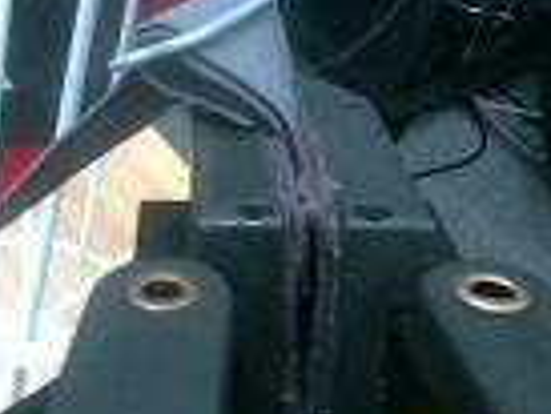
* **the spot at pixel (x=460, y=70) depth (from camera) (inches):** 77.1
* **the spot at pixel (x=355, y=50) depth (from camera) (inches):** 71.1
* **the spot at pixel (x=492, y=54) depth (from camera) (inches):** 78.7
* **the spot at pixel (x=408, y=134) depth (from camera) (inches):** 76.4
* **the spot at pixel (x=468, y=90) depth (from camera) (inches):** 80.7
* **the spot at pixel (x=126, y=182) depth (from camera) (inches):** 27.1
